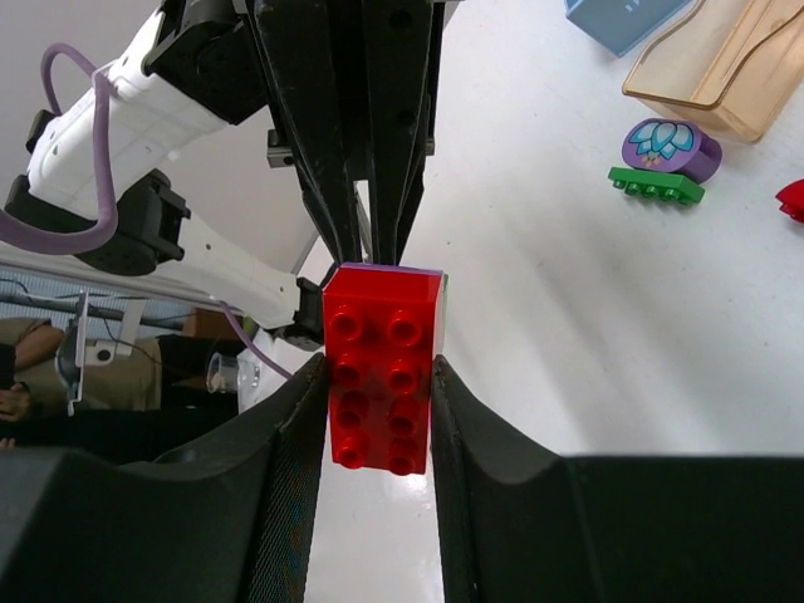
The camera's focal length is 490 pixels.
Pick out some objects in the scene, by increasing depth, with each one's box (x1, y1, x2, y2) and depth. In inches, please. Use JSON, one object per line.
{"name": "red plastic toy", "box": [323, 264, 446, 475], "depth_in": 5.4}
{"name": "green toy brick", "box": [608, 167, 705, 206], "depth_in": 13.8}
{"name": "purple cylindrical toy", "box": [622, 118, 722, 183], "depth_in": 14.0}
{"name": "clear plastic container", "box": [623, 0, 804, 141], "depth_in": 14.2}
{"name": "clear plastic container", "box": [206, 353, 260, 393], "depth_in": 43.8}

